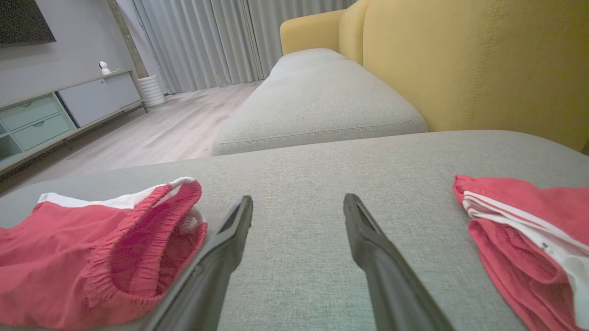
Query: What's the camera's distance to point <289, 28>? No need to be exact.
Result: 2.4 metres
Query: Which of these is closer to the viewer: the low grey cabinet located at <69, 105> or the waistband located at <138, 238>?
Result: the waistband
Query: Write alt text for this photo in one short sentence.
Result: A gripper reaches over a grey sofa seat with red and white clothing on either side.
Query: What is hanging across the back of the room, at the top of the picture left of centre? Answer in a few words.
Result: Long grey curtains
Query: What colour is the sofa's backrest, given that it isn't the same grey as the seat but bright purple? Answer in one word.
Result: Yellow
